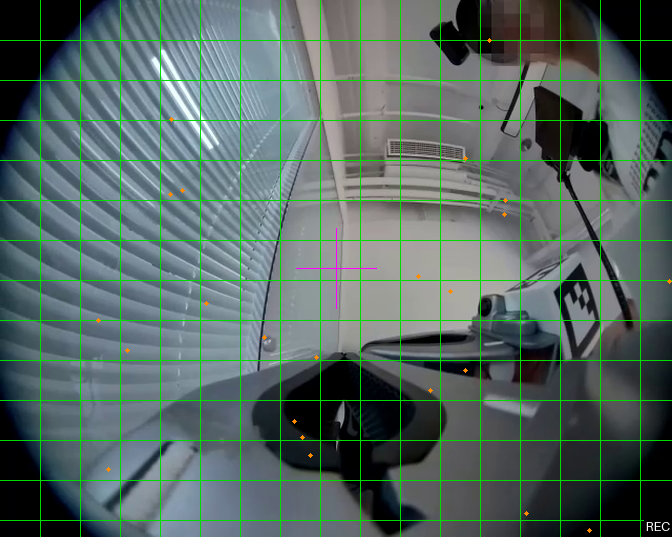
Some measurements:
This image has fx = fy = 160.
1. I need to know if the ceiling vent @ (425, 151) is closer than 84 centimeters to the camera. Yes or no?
No
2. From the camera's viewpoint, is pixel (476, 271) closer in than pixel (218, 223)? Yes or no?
No
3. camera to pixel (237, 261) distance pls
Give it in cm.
27.7 centimeters
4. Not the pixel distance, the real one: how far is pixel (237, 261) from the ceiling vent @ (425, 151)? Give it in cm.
209.0 centimeters
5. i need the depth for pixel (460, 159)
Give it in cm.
139.9 centimeters
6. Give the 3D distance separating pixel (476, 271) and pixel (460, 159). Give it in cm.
145.2 centimeters
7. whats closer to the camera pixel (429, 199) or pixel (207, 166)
Pixel (207, 166)
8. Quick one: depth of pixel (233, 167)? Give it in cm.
24.6 centimeters
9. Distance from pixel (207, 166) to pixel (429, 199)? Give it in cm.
225.6 centimeters
